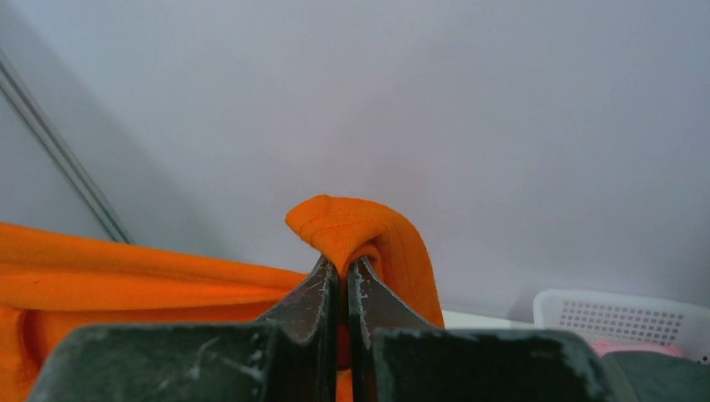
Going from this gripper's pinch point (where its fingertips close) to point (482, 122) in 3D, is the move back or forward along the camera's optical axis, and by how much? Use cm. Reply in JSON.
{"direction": "forward", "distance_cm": 32.9}

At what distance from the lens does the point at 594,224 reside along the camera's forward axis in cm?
52.5

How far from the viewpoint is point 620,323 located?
59.3cm

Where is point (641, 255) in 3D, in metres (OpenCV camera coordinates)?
(0.428, 0.078, 0.534)

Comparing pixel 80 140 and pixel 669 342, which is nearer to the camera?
pixel 669 342

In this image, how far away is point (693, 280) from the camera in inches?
21.06

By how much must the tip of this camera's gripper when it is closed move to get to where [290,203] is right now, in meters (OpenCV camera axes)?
(-0.115, -0.021, 0.519)

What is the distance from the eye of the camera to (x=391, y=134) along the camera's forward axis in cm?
52.6

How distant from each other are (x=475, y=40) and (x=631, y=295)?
1.604 feet

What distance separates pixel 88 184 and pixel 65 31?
1.158 feet

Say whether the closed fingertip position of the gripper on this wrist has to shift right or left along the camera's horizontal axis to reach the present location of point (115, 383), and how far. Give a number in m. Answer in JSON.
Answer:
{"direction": "left", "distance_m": 0.016}

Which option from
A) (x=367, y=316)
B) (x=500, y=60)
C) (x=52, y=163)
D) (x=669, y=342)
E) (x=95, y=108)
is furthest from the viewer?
(x=52, y=163)

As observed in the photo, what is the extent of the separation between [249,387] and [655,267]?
69.3cm

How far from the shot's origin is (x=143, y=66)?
573 millimetres

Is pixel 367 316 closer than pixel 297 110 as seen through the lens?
Yes

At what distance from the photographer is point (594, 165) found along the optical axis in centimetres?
47.2

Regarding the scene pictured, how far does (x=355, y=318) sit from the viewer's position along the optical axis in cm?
7.8

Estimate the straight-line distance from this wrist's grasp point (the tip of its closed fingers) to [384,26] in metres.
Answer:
0.38

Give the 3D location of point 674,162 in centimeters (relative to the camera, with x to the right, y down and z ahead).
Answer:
(39.4, -5.0, 44.1)

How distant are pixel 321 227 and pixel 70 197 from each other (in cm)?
89.6

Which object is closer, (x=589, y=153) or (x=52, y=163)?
(x=589, y=153)

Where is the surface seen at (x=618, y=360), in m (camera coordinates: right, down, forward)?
(0.380, 0.227, 0.517)

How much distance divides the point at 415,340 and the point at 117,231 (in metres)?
1.03

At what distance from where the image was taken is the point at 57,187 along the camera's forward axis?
2.486 ft

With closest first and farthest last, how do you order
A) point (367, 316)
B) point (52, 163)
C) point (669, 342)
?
point (367, 316) < point (669, 342) < point (52, 163)

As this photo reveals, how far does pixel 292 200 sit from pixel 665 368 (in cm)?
61.3

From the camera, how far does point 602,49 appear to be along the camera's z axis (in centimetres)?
39.1
